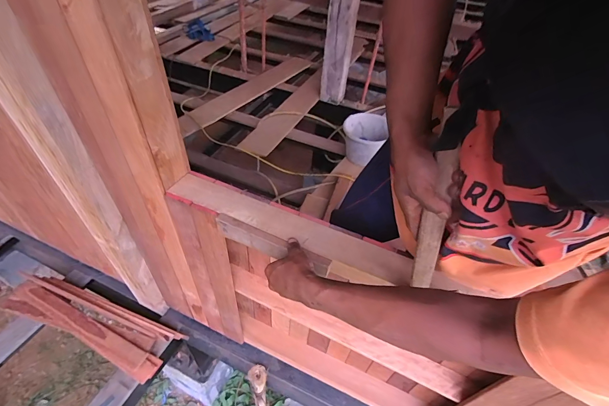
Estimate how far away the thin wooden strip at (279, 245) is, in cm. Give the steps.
Edge pixels: (217, 221), (328, 271)
Actual size: about 23.1 cm
Apparent size = sqrt((328 - 217)^2 + (271 - 221)^2) = 122 px
Focal length: about 320 px
Distance = focal length * actual size / apparent size = 320 * 23.1 / 122 = 60.6 cm
